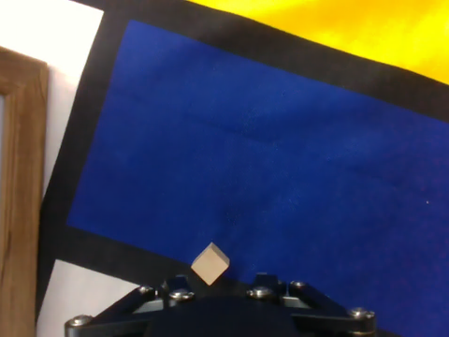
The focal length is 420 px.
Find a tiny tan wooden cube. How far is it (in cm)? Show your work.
Position in the image: (211, 262)
Edge pixels: (199, 275), (222, 252)
Size in the image = √((222 − 199)² + (275 − 252)²) = 33 px
Actual size ≈ 2.3 cm
Distance from the camera = focal length × actual size ÷ size in the image = 420 × 2.3 ÷ 33 = 29.3 cm
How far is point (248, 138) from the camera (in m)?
0.31
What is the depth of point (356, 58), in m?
0.31
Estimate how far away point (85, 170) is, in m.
0.31
